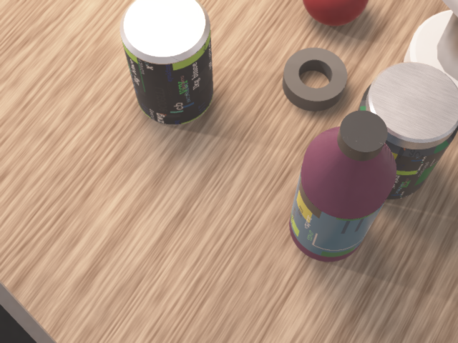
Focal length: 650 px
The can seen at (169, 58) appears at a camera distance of 0.512 meters.
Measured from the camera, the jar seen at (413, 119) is 0.484 meters away.
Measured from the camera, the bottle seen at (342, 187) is 0.433 meters away.
